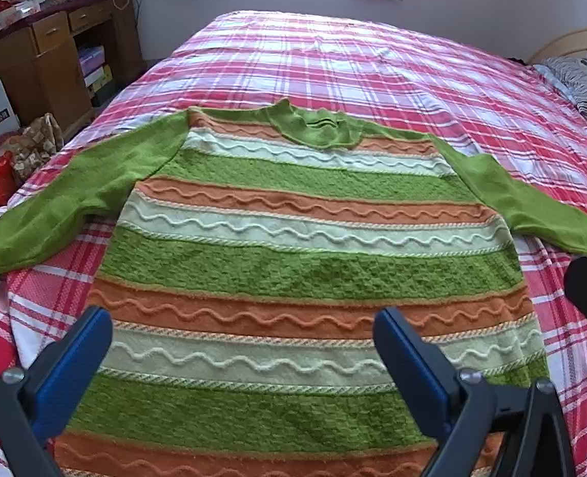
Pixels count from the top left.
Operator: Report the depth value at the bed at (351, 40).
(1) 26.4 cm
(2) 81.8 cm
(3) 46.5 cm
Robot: 2
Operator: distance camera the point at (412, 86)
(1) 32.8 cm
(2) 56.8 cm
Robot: 2
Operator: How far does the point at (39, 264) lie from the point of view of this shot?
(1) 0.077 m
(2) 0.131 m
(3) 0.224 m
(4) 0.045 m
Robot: 3
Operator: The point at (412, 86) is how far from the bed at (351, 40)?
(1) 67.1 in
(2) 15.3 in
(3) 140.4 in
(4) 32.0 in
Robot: 2
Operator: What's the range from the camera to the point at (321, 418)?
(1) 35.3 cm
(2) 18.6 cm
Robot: 2
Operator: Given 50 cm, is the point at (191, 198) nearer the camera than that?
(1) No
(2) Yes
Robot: 2
